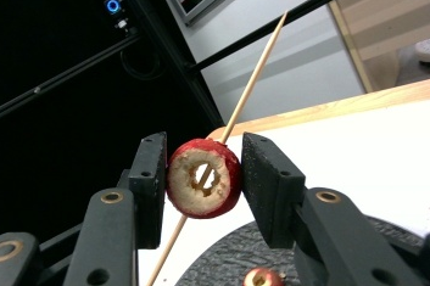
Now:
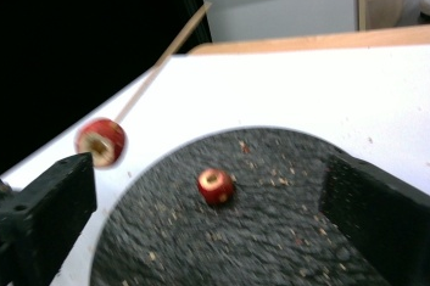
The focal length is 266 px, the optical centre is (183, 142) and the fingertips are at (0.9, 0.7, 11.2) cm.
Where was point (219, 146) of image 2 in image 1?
[258, 237]
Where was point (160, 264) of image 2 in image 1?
out of view
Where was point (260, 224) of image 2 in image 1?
out of view
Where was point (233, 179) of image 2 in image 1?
[282, 276]
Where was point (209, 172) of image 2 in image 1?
[253, 273]
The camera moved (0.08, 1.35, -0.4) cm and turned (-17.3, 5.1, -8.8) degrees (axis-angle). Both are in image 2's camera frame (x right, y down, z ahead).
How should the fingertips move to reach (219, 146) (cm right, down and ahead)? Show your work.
Match in image 1: (258, 237)
Lens distortion: small
With the camera's turn undone = (258, 237) rotated by (17.3, -5.1, 8.8) degrees = (221, 160)
Disparity in y = 160 - 146 = 14 px
Pixels from centre = 160 - 142 = 18 px
Depth = (focal length * move down - pixels from centre * move ahead) / disparity = (266 * 1.35 - 18 * (-0.4)) / 14 = (359.1 - (-7.2)) / 14 = 366.3 / 14 = 26.2 cm
Right of the camera = (x - centre x) * depth / focal length = (219 - 183) * 26.2 / 266 = 3.5 cm
Down from the camera = (y - centre y) * depth / focal length = (146 - 142) * 26.2 / 266 = 0.4 cm
Offset = (right, down, depth) - fingertips = (3.5, 0.4, 26.2) - (0.9, 0.7, 11.2) = (2.6, -0.3, 15.0) cm
Would closing now pinch that exact spot? no
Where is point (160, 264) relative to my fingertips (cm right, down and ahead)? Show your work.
Match in image 1: out of view, so can't triangulate
Estimated depth ~ 19.6 cm
Right of the camera = (x - centre x) * depth / focal length = (160 - 183) * 19.6 / 266 = -1.7 cm
Down from the camera = (y - centre y) * depth / focal length = (264 - 142) * 19.6 / 266 = 9.0 cm
Offset = (right, down, depth) - fingertips = (-1.7, 9.0, 19.6) - (0.9, 0.7, 11.2) = (-2.6, 8.3, 8.4) cm
Would closing now pinch that exact spot? no
